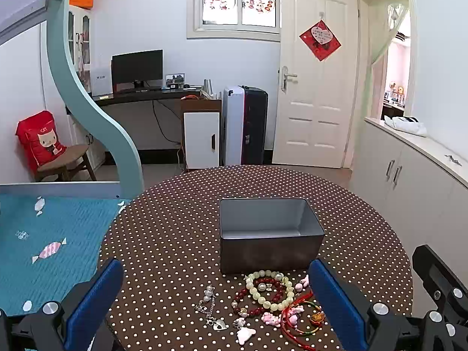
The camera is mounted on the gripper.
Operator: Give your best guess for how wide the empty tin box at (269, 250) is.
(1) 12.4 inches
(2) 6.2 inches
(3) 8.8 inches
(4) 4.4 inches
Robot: (4) 4.4 inches
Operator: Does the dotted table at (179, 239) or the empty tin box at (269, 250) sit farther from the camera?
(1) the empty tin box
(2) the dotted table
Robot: (2) the dotted table
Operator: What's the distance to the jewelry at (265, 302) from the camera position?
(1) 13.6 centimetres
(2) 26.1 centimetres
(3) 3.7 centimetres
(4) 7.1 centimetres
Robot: (2) 26.1 centimetres
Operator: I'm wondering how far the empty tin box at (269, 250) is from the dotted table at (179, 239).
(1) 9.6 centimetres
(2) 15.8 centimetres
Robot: (2) 15.8 centimetres
